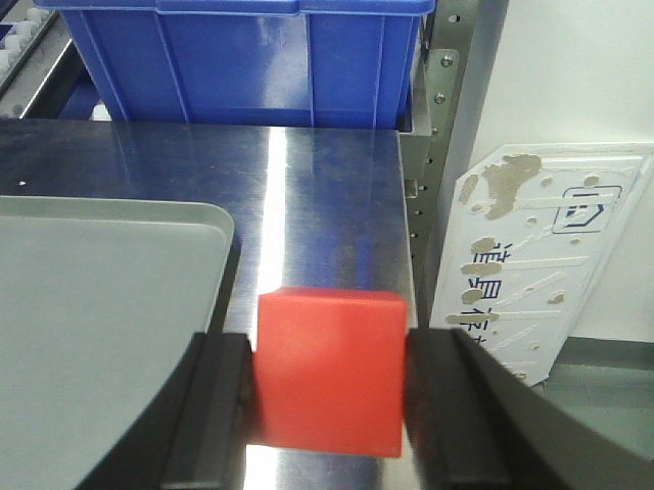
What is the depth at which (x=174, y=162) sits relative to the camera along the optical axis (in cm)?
49.6

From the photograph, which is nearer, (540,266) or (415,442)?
(415,442)

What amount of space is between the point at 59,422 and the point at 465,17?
56.6 cm

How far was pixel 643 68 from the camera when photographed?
28.42 inches

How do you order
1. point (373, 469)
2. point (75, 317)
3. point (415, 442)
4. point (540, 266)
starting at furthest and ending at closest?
1. point (540, 266)
2. point (75, 317)
3. point (373, 469)
4. point (415, 442)

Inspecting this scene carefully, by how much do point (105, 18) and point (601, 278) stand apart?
98.1 centimetres

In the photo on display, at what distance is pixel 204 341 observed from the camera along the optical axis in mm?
108

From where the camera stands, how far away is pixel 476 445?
0.08 metres

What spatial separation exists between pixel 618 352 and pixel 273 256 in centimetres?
111.7

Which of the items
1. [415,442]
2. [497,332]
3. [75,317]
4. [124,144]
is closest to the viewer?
[415,442]

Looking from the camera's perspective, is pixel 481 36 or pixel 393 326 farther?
pixel 481 36

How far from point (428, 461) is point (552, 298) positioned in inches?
40.49

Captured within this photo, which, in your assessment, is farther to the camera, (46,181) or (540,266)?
(540,266)

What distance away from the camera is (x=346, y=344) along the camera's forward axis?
0.355ft

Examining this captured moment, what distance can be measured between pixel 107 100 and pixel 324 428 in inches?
20.33

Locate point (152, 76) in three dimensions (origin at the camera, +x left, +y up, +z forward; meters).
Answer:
(0.175, 0.154, 0.515)

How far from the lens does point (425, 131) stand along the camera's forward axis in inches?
21.70

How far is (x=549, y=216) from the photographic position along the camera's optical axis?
877 mm

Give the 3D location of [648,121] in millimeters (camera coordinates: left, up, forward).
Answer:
(-489, 162, 776)

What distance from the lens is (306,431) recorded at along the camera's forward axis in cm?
11.0

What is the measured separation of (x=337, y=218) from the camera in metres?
0.44

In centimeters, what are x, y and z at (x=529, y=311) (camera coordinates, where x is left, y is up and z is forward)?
(-41.5, -17.1, 103.8)

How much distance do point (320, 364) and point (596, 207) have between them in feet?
2.93
